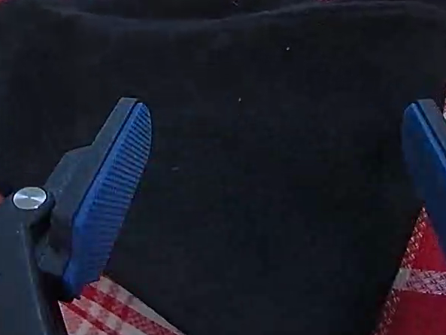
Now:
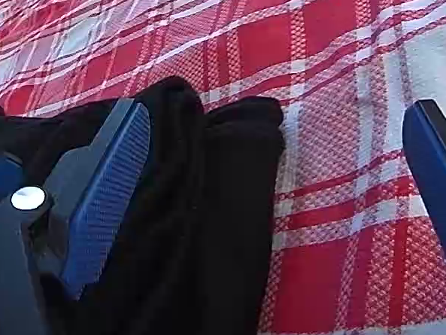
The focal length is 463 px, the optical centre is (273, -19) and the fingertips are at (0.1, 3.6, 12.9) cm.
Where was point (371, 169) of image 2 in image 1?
out of view
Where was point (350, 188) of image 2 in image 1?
out of view
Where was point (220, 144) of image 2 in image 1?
[392, 25]
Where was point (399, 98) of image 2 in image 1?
out of view
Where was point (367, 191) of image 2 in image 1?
out of view
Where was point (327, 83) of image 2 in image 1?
out of view
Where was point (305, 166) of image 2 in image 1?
out of view
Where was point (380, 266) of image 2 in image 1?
out of view
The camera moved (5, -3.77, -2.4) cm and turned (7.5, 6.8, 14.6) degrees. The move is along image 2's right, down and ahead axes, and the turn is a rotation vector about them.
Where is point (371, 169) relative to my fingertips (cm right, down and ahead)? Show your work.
In image 1: out of view, so can't triangulate
Depth by eye ≈ 14.7 cm
Right of the camera ≈ 3.4 cm
Down from the camera ≈ 6.4 cm
From the fingertips = (right, down, depth) - fingertips = (3.4, 6.4, 14.7) - (0.1, 3.6, 12.9) = (3.3, 2.8, 1.8) cm
Between the fingers? no
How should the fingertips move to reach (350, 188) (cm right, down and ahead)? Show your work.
In image 1: out of view, so can't triangulate
Depth by eye ≈ 14.9 cm
Right of the camera ≈ 2.7 cm
Down from the camera ≈ 7.2 cm
From the fingertips = (right, down, depth) - fingertips = (2.7, 7.2, 14.9) - (0.1, 3.6, 12.9) = (2.6, 3.6, 2.0) cm
Between the fingers? no
